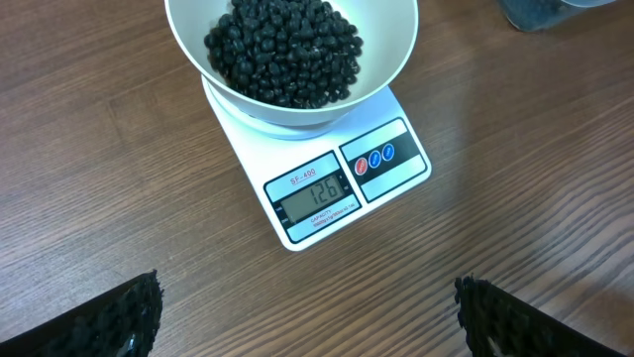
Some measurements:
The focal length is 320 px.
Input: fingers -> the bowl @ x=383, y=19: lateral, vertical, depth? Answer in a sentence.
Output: The TCP reaches the bowl @ x=383, y=19 after a tool-frame translation of 5.3 cm right, 7.4 cm up and 21.7 cm forward.
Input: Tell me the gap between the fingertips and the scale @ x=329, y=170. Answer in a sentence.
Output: From the end effector fingertips to the scale it is 18.5 cm.
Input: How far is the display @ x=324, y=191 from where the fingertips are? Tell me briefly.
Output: Distance from the fingertips to the display @ x=324, y=191: 17.8 cm.
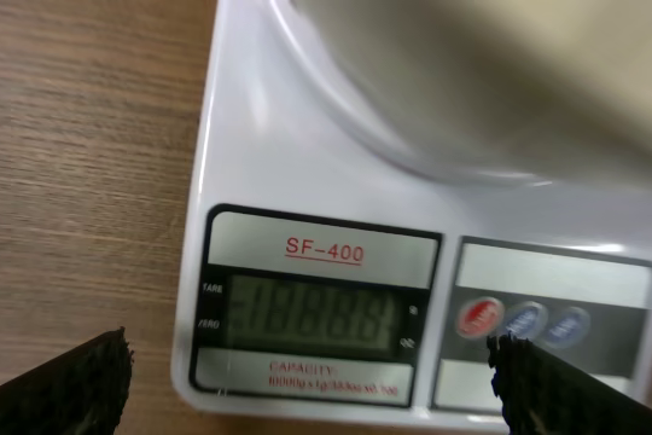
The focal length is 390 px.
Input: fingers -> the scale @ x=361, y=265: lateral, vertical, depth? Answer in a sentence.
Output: The TCP reaches the scale after a tool-frame translation of 1.3 cm right, 1.0 cm up and 2.5 cm forward.
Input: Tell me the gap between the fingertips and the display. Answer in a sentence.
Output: From the end effector fingertips to the display it is 2.0 cm.
